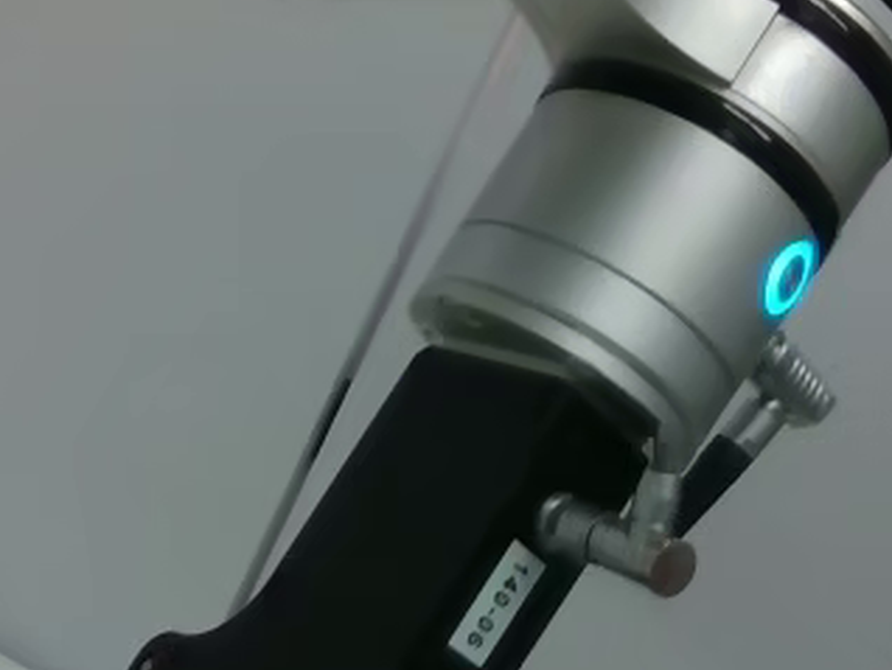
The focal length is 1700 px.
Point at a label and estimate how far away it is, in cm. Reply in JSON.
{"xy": [483, 626], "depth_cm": 32.6}
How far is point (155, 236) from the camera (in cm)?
82.2
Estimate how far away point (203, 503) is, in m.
0.825
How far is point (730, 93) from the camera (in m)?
0.329
